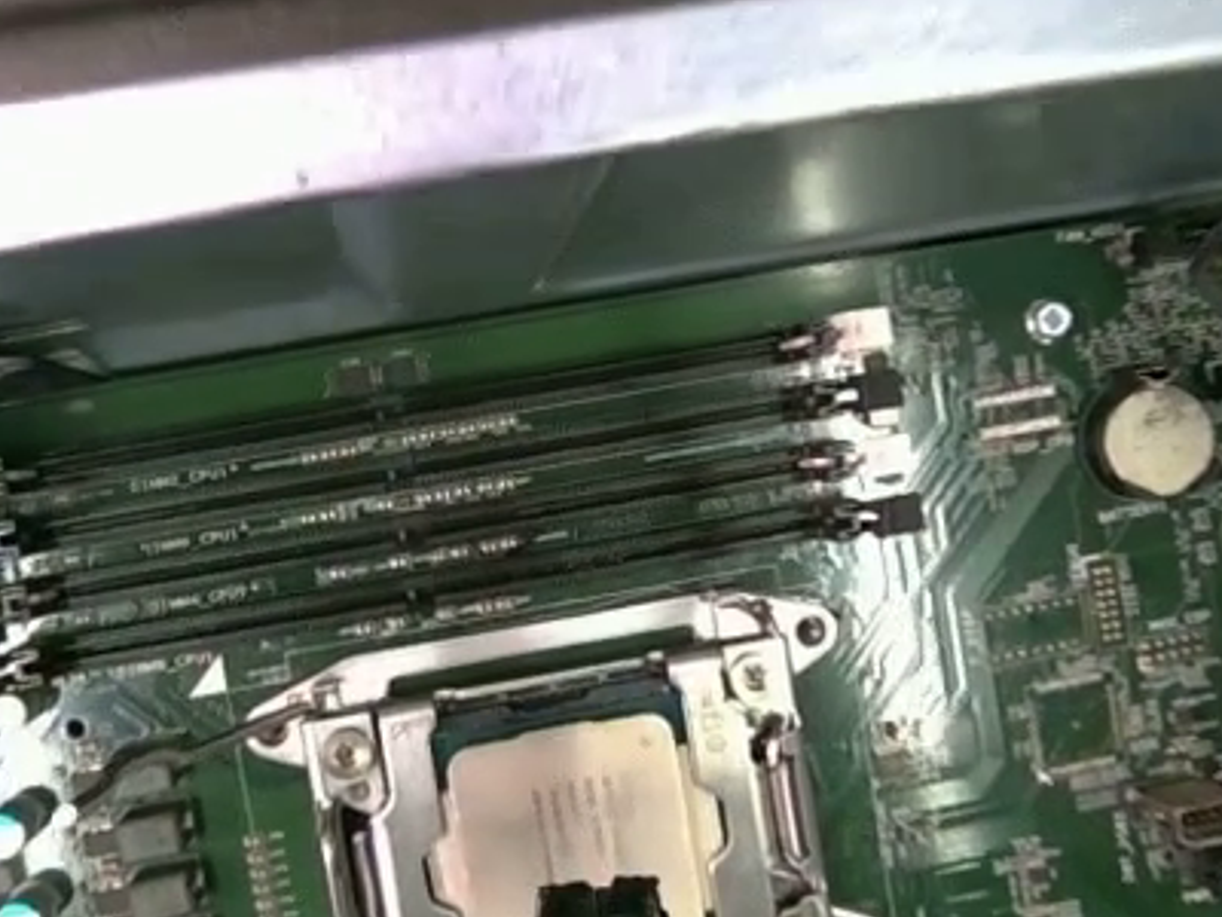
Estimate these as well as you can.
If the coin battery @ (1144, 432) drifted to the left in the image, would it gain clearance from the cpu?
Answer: no
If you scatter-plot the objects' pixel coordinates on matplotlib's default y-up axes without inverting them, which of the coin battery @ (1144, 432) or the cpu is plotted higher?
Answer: the cpu
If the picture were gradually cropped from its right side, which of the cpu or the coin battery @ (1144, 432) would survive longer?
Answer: the cpu
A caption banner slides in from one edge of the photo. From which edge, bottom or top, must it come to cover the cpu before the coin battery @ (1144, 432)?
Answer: bottom
